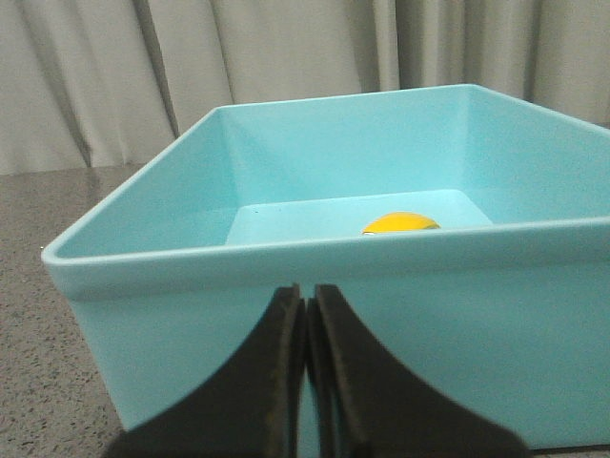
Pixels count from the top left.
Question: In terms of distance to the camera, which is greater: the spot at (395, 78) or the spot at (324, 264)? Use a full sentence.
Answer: Of the spot at (395, 78) and the spot at (324, 264), the camera is farther from the spot at (395, 78).

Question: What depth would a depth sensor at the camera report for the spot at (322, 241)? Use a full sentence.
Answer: The distance between the camera and the spot at (322, 241) comes out to 14.4 cm.

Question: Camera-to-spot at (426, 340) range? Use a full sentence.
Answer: In this image, the depth of the spot at (426, 340) is roughly 16.1 cm.

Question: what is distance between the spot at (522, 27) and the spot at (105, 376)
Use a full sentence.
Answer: The estimated distance from the spot at (105, 376) to the spot at (522, 27) is 66.0 cm.

